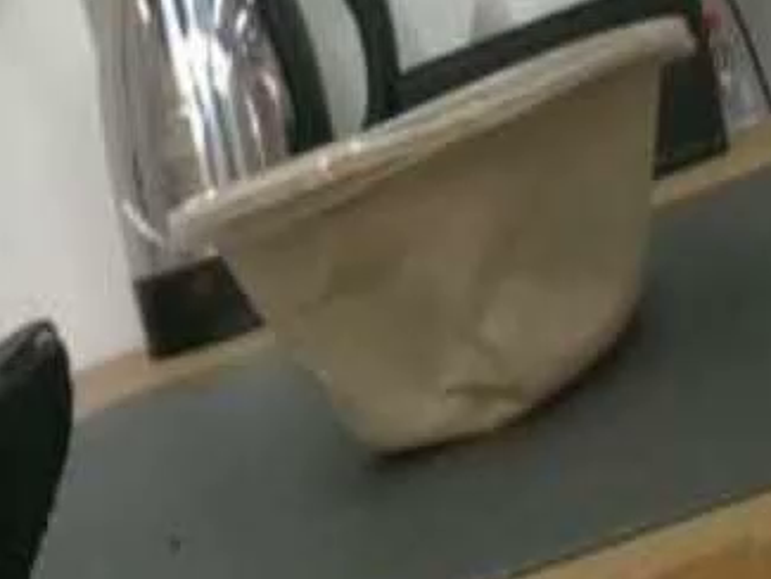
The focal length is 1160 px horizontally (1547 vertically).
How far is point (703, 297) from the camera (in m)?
0.43
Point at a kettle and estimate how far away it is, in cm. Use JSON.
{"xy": [212, 96], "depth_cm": 77.7}
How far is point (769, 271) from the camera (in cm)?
43.3
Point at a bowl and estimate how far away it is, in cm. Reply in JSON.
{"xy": [442, 262], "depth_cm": 31.1}
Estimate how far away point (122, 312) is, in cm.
92.2
